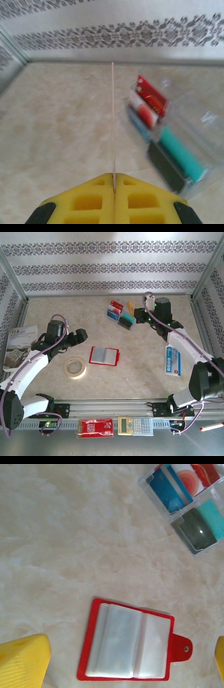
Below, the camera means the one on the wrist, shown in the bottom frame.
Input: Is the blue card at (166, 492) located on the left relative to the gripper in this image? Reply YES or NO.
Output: NO
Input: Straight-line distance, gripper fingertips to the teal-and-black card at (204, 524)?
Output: 333 mm
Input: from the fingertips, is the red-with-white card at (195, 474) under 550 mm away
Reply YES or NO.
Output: YES
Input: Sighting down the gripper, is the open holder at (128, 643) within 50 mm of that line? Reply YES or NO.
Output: NO
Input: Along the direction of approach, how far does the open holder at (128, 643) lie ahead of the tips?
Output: 129 mm
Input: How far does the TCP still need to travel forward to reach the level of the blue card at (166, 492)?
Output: 312 mm
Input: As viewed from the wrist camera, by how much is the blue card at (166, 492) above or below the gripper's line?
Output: 64 mm up
